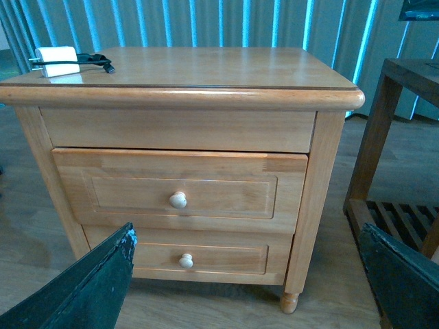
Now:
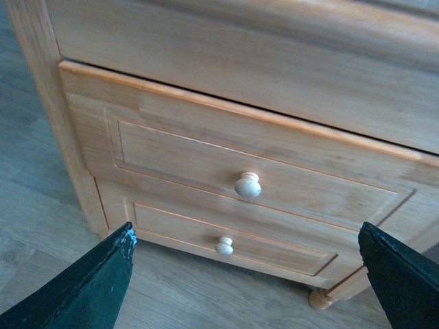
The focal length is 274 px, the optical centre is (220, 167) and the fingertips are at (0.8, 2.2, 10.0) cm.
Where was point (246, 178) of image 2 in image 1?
[175, 195]
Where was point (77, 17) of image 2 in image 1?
[60, 123]
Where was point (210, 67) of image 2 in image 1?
[135, 133]
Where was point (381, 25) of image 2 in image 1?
[200, 95]
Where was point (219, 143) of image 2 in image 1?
[153, 176]
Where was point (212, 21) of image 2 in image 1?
[129, 110]
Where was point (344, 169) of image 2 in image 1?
[230, 174]
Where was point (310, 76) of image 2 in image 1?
[187, 125]
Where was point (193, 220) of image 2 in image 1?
[159, 244]
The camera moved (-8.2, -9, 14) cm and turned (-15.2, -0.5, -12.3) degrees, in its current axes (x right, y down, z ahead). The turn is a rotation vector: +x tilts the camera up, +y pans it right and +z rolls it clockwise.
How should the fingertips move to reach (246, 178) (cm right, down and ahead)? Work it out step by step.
In image 1: (175, 195)
Lens distortion: small
With the camera's turn undone = (175, 195) rotated by (15.2, 0.5, 12.3) degrees = (180, 112)
Parallax in x = 180 - 246 = -66 px
Pixels from centre = 180 - 220 = -40 px
Depth = (focal length · move right - pixels from centre · move ahead) / parallax = (274 · (-8.2) - (-40) · 14) / (-66) = (-2246.8 - (-560)) / (-66) = -1686.8 / (-66) = 25.6 cm
Right of the camera = (x - centre x) · depth / focal length = (246 - 220) · 25.6 / 274 = 2.4 cm
Down from the camera = (y - centre y) · depth / focal length = (178 - 167) · 25.6 / 274 = 1.0 cm
From the fingertips = (right, down, depth) - fingertips = (2.4, 1.0, 25.6) - (0.8, 2.2, 10.0) = (1.6, -1.2, 15.6) cm
Is that point where the fingertips would close? no
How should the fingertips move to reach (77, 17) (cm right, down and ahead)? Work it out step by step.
In image 1: (60, 123)
Lens distortion: small
With the camera's turn undone = (60, 123) rotated by (15.2, 0.5, 12.3) degrees = (70, 6)
Parallax in y = 6 - 17 = -11 px
Pixels from centre = 6 - 167 = -161 px
Depth = (focal length · move down - pixels from centre · move ahead) / parallax = (274 · (-9) - (-161) · 14) / (-11) = (-2466 - (-2254)) / (-11) = -212 / (-11) = 19.3 cm
Right of the camera ≈ -10.2 cm
Down from the camera ≈ -10.7 cm
From the fingertips = (right, down, depth) - fingertips = (-10.2, -10.7, 19.3) - (0.8, 2.2, 10.0) = (-11.0, -12.9, 9.3) cm
Is that point where the fingertips would close? no
